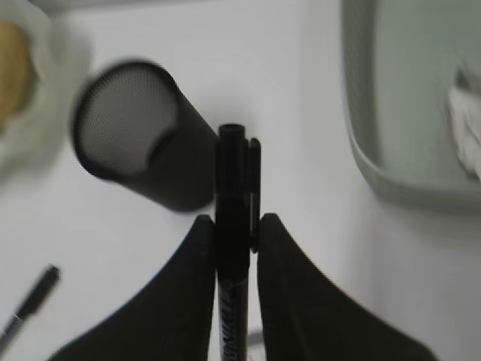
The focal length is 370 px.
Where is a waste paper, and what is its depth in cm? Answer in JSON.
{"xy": [466, 113], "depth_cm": 27.4}
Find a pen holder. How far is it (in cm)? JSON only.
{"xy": [128, 121], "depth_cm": 28.0}
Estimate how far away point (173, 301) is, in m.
0.07
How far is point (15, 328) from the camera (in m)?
0.33
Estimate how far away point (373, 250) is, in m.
0.27
